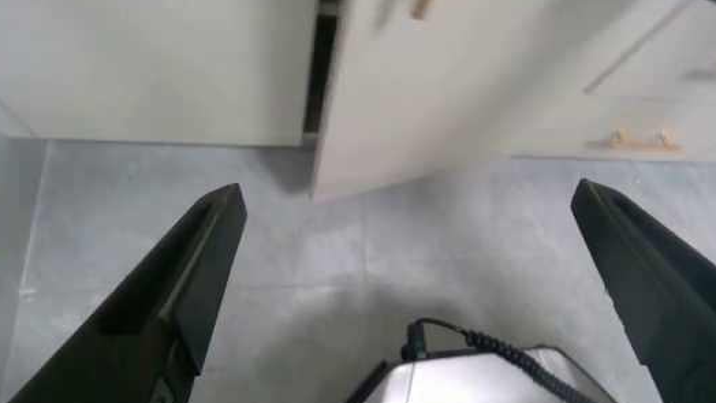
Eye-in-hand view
Operator: From the camera, how far is pixel (279, 351)? Reply in plain English.
Robot: It's roughly 744 millimetres from the lens.
Operator: How far is pixel (178, 208) away from the grey floor at (353, 279)? Reply in plain English.
Robot: Somewhere around 338 millimetres.
Operator: Find the depth of the grey floor at (353, 279). Reply in plain English.
Robot: Roughly 813 millimetres.
Operator: Estimate depth: pixel (92, 114). Reply in plain English.
Robot: 634 millimetres.
Operator: Please determine whether pixel (372, 353) is closer to the camera than pixel (500, 238). Yes or no?
Robot: yes
